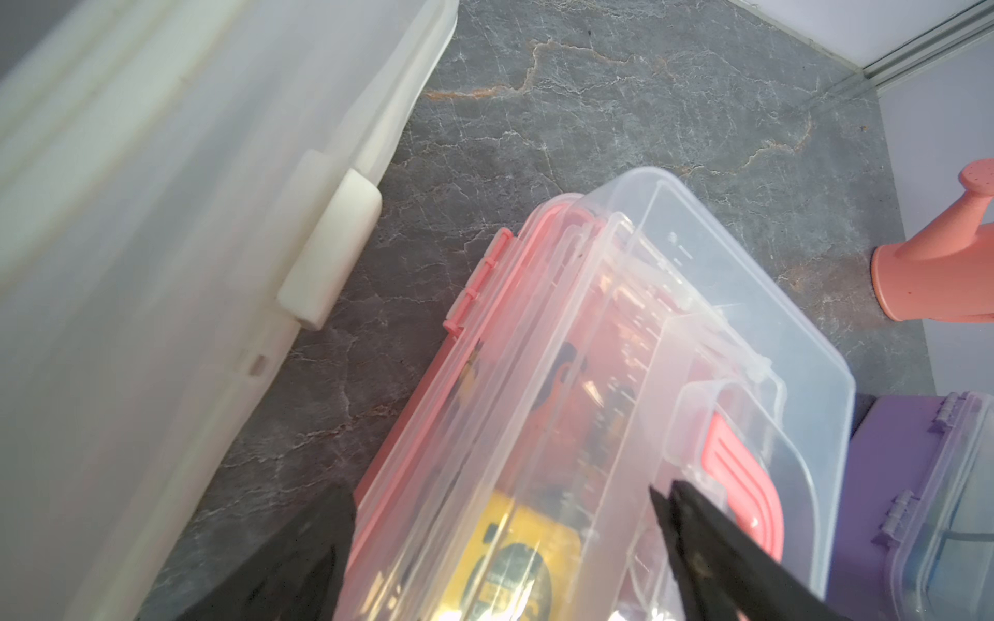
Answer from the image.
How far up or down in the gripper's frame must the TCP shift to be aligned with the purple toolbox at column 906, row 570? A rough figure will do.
18cm down

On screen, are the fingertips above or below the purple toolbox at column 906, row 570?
above

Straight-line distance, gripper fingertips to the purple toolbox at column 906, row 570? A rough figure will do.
34cm

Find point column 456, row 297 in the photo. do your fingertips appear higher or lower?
lower

